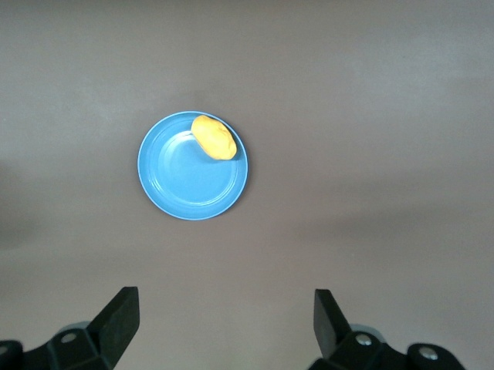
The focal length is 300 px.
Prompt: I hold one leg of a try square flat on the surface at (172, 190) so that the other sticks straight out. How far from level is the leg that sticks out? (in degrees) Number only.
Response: 88

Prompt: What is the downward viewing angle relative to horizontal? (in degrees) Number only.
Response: 81

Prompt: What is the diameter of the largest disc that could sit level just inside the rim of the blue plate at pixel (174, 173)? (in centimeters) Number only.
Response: 18.4

